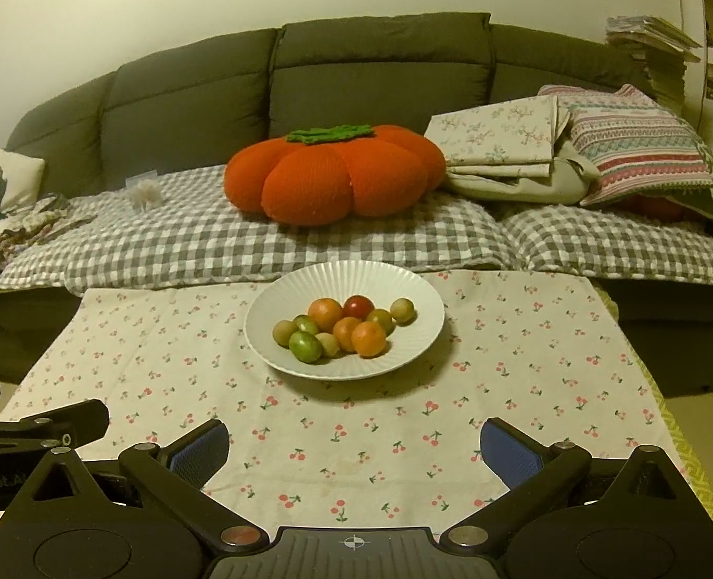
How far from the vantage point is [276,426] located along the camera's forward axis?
33.5 cm

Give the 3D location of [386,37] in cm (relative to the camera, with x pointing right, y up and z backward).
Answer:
(8.0, 68.0, -87.9)

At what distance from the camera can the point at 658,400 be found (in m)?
0.296

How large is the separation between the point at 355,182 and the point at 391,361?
272 mm

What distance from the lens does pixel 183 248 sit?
0.560 metres

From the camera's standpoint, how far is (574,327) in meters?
0.411

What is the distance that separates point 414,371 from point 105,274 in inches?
20.72

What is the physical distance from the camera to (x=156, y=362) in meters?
0.416

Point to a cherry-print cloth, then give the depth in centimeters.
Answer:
(511, 365), 37.8 centimeters

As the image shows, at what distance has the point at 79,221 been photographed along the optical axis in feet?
2.613

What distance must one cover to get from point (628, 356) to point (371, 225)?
393mm

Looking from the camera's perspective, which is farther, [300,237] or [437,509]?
[300,237]

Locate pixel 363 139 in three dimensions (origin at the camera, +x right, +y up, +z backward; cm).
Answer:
(1.1, 23.5, -57.3)

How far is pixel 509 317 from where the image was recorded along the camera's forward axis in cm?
44.6

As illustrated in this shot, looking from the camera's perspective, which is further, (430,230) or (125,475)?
(430,230)

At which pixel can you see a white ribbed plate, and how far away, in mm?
[422, 303], 431 mm

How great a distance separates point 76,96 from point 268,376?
4.422 ft

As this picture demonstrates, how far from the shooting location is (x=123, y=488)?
2.69 inches

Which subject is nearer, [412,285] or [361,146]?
[412,285]
